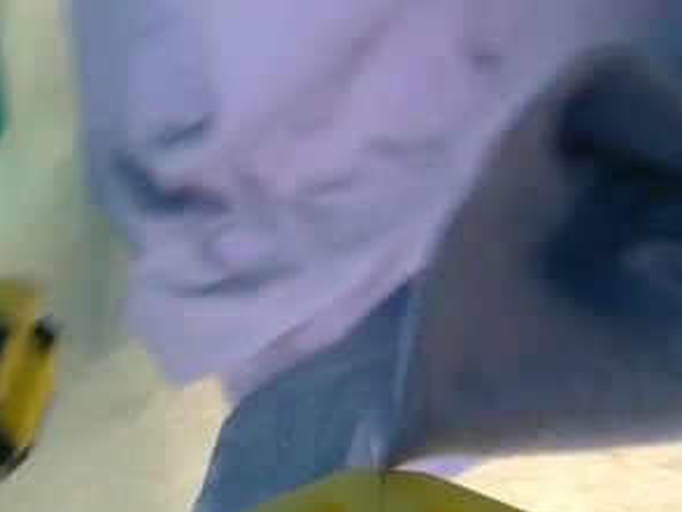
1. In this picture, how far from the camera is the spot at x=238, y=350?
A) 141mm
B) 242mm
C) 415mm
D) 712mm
C
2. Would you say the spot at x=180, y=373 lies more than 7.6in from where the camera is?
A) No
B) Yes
B
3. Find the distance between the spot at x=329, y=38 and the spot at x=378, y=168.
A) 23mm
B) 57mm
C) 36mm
B
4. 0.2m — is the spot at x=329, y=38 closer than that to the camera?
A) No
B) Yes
A
